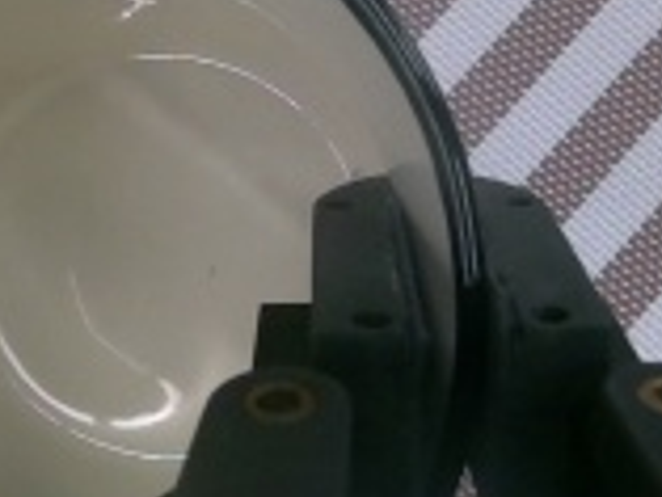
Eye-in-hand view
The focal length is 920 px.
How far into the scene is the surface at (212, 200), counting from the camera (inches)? Approximately 6.6 in.
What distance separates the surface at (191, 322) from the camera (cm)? Approximately 17.0 cm.
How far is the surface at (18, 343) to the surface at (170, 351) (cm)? Approximately 2.6 cm.
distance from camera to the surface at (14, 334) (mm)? Approximately 159 mm.
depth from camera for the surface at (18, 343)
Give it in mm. Approximately 160 mm.
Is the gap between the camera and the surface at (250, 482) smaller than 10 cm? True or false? True.
